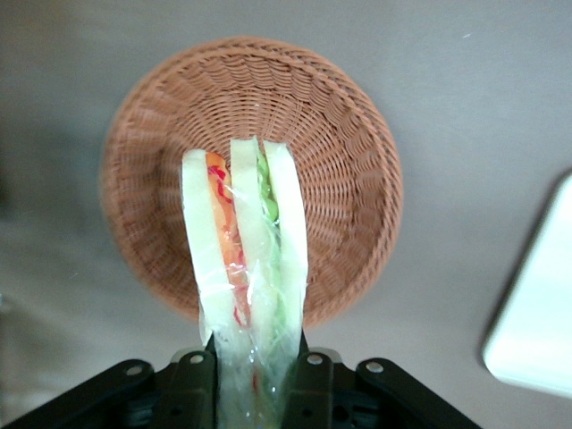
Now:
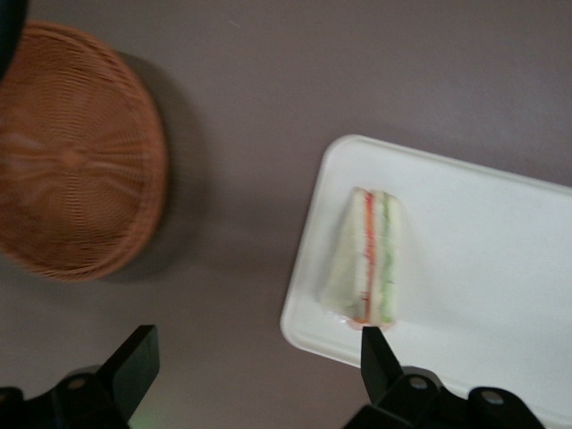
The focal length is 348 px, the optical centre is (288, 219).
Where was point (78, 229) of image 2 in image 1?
hidden
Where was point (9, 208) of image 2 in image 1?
[171, 252]
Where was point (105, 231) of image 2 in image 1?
hidden
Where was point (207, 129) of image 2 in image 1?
[420, 156]
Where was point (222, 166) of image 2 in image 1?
[433, 197]
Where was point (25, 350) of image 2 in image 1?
hidden
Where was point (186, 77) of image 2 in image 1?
[400, 97]
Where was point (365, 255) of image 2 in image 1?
out of view
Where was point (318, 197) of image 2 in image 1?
[544, 228]
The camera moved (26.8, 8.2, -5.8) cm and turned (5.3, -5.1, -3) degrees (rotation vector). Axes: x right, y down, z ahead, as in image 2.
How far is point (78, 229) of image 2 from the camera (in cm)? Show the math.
Same point in image 1: hidden, so can't triangulate
Estimated depth ≈ 44.7 cm
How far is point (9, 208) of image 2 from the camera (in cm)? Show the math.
Same point in image 1: (171, 252)
Lens distortion: small
Without the rotation = (171, 252) rotated by (-5.3, 5.1, 3) degrees = (201, 278)
Parallax in x = 201 − 9 = 192 px
Pixels from centre = 201 − 288 = -87 px
Depth = (focal length × move right − pixels from centre × move ahead) / parallax = (348 × 26.8 − (-87) × (-5.8)) / 192 = (9326.4 − 504.6) / 192 = 8821.8 / 192 = 45.9 cm
